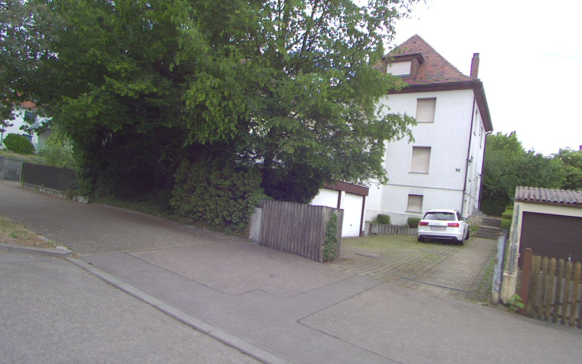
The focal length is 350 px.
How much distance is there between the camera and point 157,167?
15.9 m

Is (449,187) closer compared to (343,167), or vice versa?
(343,167)

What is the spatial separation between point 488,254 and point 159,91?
1184 centimetres

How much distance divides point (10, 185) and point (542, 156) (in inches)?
1170

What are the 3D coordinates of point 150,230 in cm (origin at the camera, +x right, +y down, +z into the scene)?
(-356, 120, 913)

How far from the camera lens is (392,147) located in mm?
21921

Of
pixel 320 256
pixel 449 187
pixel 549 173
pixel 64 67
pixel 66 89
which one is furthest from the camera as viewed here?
pixel 549 173

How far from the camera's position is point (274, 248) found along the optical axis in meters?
8.58

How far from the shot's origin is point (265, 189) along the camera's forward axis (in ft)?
32.0

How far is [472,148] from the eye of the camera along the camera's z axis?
2144 centimetres

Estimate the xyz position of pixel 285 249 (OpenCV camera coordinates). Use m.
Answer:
(-0.12, 1.55, 8.37)

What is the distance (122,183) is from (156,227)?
537 cm

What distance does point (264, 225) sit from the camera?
29.1 ft

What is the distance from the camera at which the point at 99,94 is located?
361 inches

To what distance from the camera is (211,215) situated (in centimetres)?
972

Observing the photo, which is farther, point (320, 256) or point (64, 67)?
point (64, 67)

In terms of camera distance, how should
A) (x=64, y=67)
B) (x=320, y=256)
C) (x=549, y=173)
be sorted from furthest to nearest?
(x=549, y=173)
(x=64, y=67)
(x=320, y=256)

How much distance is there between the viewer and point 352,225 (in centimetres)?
1795

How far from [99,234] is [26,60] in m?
3.82

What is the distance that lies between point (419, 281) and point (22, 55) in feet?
30.8

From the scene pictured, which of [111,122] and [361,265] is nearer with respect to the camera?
[361,265]

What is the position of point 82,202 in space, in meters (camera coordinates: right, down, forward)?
(-7.73, 0.75, 13.52)

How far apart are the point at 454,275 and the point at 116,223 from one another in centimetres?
882
